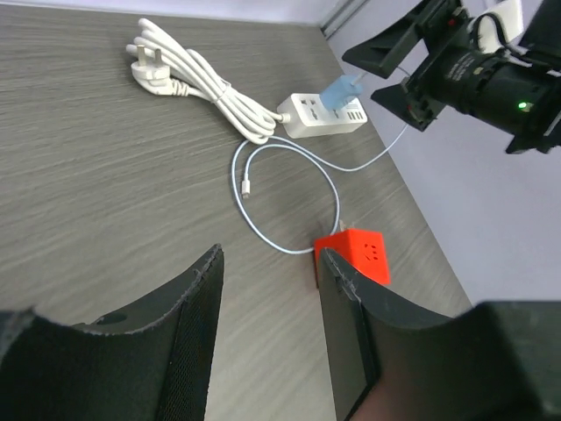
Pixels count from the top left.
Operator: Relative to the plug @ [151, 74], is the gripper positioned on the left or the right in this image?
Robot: right
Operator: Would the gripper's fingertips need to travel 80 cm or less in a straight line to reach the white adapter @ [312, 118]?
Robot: Yes.
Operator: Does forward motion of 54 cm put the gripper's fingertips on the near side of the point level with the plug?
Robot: No.
